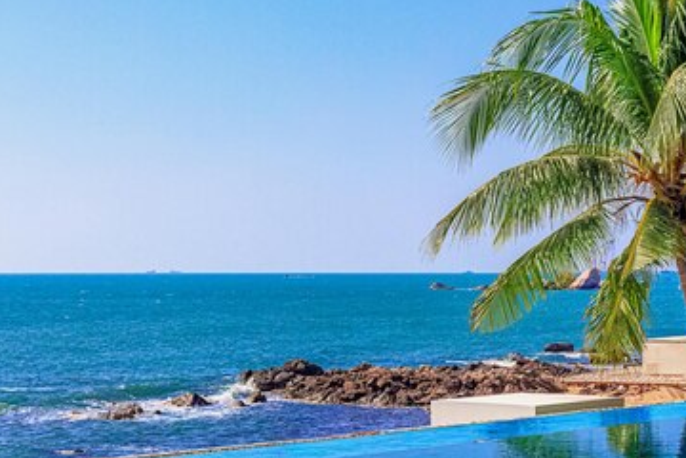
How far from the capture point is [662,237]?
41.1ft

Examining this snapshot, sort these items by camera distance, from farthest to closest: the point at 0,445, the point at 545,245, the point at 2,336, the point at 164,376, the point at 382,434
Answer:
the point at 2,336
the point at 164,376
the point at 0,445
the point at 545,245
the point at 382,434

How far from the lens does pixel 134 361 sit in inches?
2487

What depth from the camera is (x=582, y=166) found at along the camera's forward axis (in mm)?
13426

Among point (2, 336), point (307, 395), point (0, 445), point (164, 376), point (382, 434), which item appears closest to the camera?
point (382, 434)

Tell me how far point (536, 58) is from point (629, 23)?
3.82 feet

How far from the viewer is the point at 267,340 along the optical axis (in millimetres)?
78703

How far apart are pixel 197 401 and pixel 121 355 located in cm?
2636

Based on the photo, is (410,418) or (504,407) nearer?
(504,407)

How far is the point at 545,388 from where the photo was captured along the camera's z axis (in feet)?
96.1

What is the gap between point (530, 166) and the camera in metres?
13.3

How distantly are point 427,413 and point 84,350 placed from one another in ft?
131

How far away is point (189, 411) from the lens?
130 feet

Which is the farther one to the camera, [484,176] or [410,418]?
[410,418]

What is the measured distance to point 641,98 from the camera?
13.2 metres

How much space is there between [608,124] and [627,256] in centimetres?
177

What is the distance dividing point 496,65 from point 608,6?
5.30 ft

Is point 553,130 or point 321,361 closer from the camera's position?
point 553,130

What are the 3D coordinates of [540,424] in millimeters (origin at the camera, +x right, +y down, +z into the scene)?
(1580, 1566, 9981)

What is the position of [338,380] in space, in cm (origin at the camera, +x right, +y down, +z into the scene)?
(-15, 515, 4275)

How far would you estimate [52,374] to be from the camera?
2214 inches

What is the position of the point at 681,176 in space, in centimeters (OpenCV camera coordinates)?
(364, -56, 1331)

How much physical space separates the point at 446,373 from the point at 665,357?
24607 millimetres
